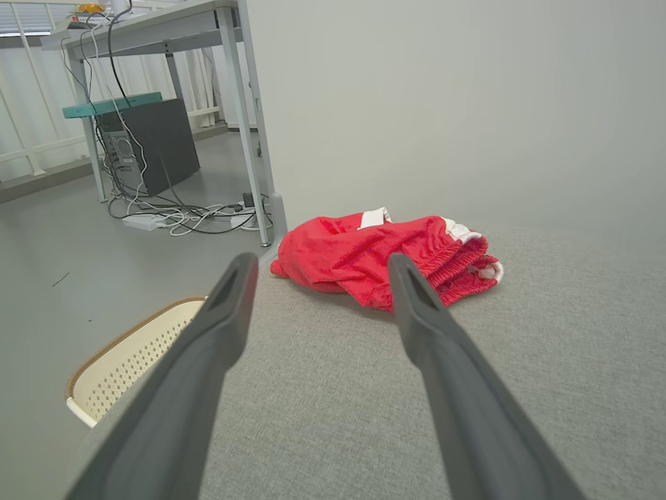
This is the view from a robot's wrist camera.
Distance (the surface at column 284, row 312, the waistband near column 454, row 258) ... 6.8 in
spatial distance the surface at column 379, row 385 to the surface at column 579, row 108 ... 25.0 in
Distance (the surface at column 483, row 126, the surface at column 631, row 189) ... 11.4 in
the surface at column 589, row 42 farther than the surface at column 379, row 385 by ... 11.5 in
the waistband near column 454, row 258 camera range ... 12.4 in
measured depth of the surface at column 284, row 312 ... 13.2 in
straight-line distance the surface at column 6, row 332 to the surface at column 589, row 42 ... 63.5 in
